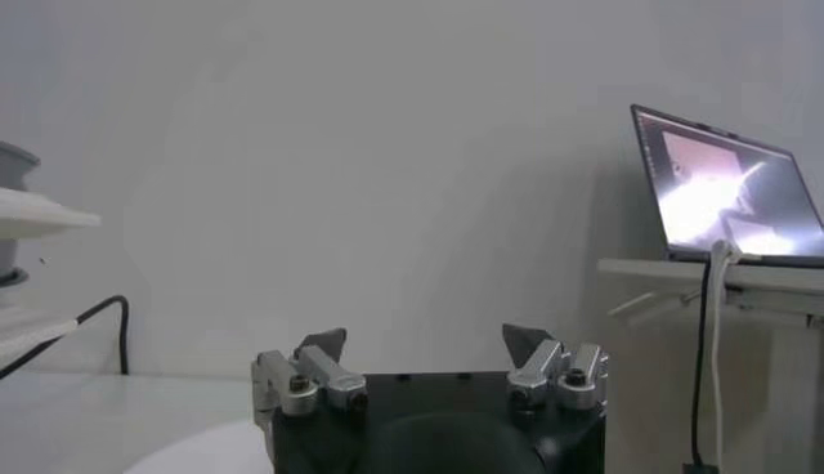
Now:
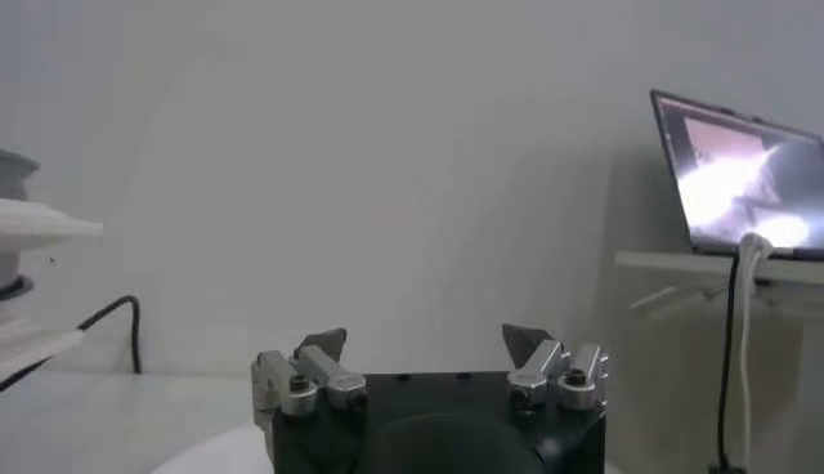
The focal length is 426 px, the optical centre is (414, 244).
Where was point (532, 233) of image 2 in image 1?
[517, 241]
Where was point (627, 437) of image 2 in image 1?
[610, 442]
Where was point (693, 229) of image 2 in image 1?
[671, 238]
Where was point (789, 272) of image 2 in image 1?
[756, 277]
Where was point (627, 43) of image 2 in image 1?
[609, 60]
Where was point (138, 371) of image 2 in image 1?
[125, 372]
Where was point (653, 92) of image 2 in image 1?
[633, 106]
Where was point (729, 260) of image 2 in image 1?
[702, 266]
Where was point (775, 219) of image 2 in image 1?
[750, 230]
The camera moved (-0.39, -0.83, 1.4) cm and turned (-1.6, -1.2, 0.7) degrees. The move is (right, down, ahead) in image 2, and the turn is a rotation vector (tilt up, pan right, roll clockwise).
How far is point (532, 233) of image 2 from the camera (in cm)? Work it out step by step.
Same point in image 1: (517, 241)
Lens distortion: small
Corrected for the turn = (517, 241) rotated by (1.6, 1.2, -0.7) degrees = (526, 228)
Parallax in x = 526 - 532 = -6 px, too small to triangulate
Depth ~ 63.7 cm
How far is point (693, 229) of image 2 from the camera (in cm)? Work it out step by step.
Same point in image 1: (671, 238)
Lens distortion: small
Corrected for the turn = (671, 238) rotated by (1.6, 1.2, -0.7) degrees = (683, 223)
Parallax in x = 683 - 693 = -10 px
Pixels from centre = 683 - 414 = 269 px
Depth = (focal length * move right - pixels from centre * move ahead) / parallax = (426 * (-0.39) - 269 * 1.4) / (-10) = (-166.14 - 376.6) / (-10) = -542.74 / (-10) = 54.3 cm
